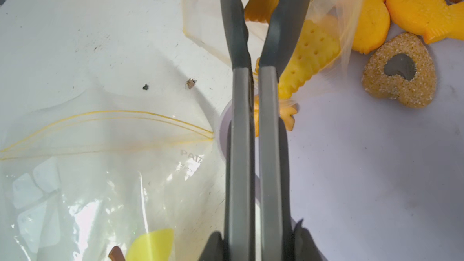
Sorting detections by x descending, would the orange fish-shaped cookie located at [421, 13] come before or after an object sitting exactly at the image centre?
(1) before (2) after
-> (1) before
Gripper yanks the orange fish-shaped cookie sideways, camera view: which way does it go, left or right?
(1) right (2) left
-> (2) left
